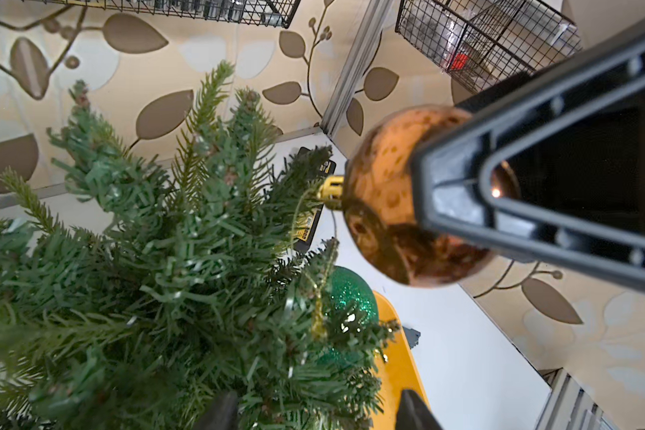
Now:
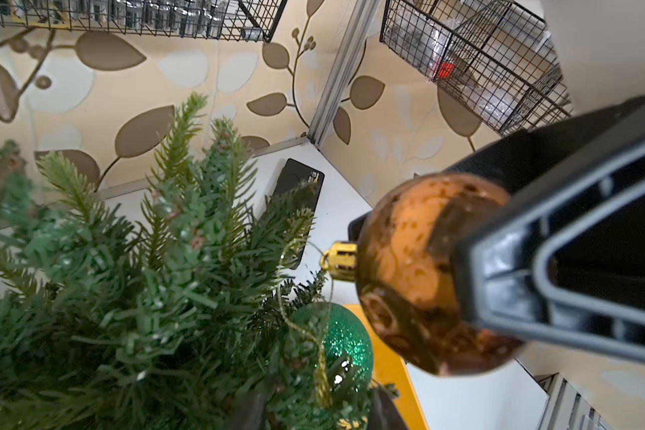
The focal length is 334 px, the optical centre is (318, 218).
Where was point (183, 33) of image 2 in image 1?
[207, 16]
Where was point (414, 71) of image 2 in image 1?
[429, 62]
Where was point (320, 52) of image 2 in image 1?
[336, 42]
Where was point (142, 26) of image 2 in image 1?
[169, 8]
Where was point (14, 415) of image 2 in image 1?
[67, 328]
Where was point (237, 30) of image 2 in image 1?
[258, 15]
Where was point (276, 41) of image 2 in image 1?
[293, 29]
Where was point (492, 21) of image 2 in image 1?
[507, 14]
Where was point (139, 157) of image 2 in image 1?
[158, 139]
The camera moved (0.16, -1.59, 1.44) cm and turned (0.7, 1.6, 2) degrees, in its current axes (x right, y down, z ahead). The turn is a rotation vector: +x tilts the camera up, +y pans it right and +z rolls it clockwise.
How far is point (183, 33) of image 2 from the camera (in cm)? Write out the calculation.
Match in image 1: (207, 16)
Lens distortion: small, but non-square pixels can throw off triangulation
Estimated depth: about 31.2 cm
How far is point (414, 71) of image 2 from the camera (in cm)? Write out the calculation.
Match in image 1: (429, 62)
Lens distortion: small, but non-square pixels can throw off triangulation
Estimated depth: about 67.4 cm
